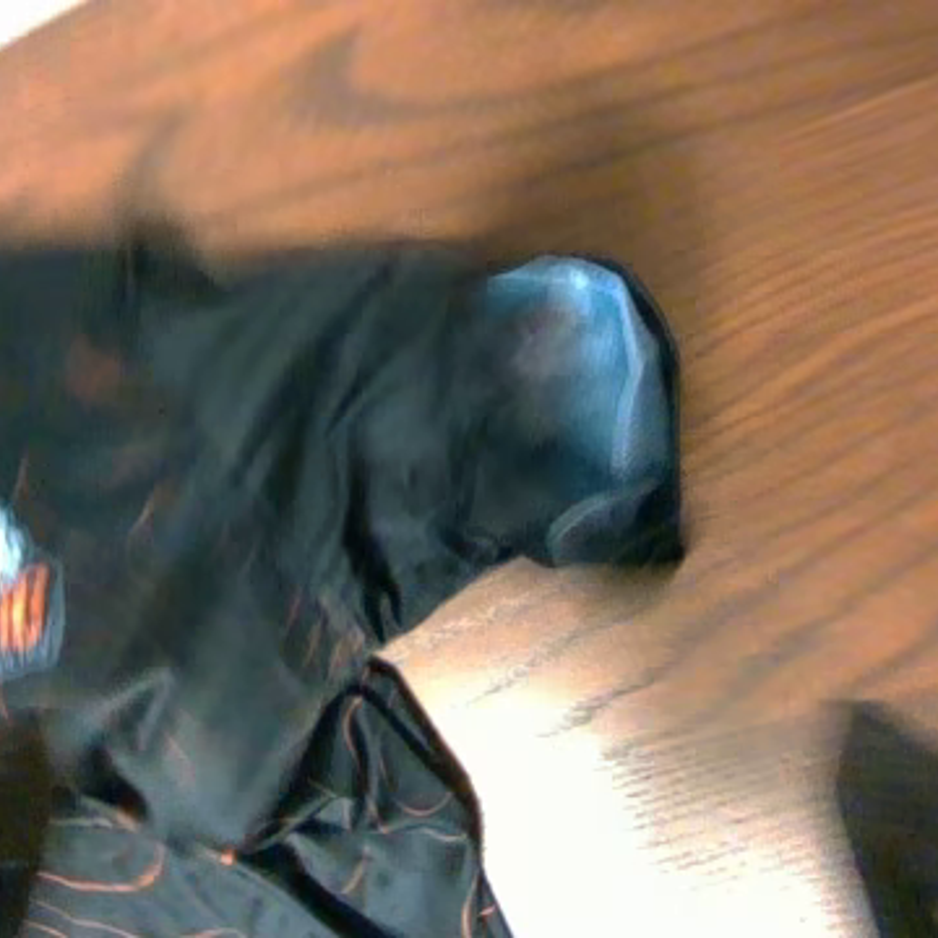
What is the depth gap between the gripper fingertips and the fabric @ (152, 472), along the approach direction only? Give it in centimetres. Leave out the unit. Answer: 23.5
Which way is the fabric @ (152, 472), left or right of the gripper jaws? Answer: left
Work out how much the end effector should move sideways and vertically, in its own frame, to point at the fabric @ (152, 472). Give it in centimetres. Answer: 11.6 left / 7.3 down
